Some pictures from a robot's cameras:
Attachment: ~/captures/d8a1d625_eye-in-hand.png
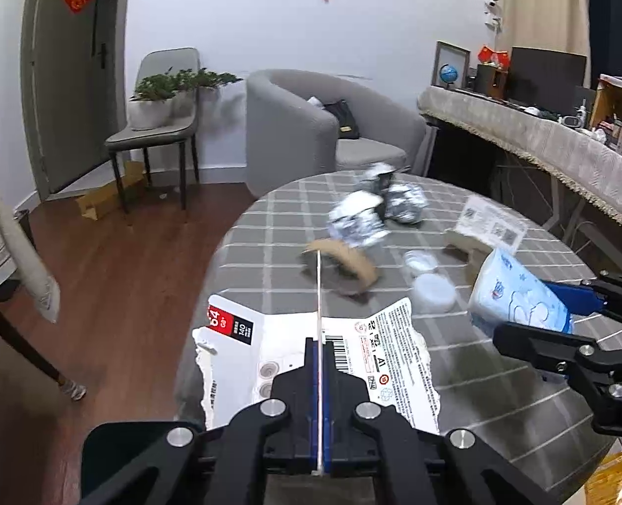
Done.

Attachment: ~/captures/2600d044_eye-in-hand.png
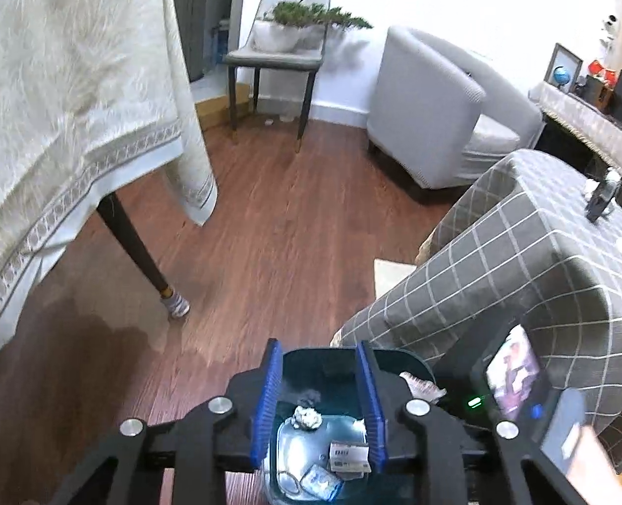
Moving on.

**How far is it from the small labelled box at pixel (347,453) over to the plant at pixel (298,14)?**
Approximately 142.9 cm.

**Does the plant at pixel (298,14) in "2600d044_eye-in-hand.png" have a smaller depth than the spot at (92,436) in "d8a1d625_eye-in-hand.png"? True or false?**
False.

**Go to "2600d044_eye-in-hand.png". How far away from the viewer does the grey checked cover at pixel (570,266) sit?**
Approximately 20.1 cm.

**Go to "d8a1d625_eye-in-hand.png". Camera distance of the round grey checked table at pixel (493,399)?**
Approximately 15.8 cm.

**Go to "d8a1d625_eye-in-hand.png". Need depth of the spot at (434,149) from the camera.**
Approximately 150.1 cm.

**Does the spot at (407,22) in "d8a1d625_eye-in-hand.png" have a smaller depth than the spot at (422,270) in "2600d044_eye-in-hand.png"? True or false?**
False.

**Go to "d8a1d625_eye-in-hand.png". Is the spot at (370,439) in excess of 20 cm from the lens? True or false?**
False.

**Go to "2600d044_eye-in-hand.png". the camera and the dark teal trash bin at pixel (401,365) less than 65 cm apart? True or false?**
True.

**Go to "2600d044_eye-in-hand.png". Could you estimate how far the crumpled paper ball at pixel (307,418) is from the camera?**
Approximately 50.5 cm.

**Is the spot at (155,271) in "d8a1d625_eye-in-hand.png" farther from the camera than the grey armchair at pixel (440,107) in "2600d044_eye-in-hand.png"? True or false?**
True.

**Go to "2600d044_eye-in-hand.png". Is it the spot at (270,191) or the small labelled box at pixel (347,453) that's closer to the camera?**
The small labelled box at pixel (347,453).

